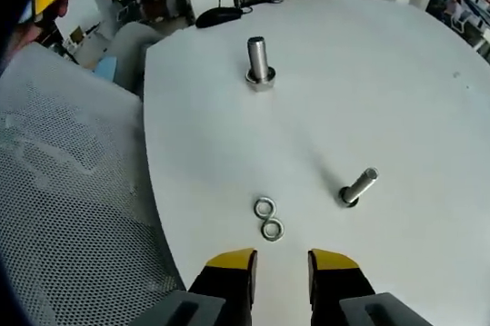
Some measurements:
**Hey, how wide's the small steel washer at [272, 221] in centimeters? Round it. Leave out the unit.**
2

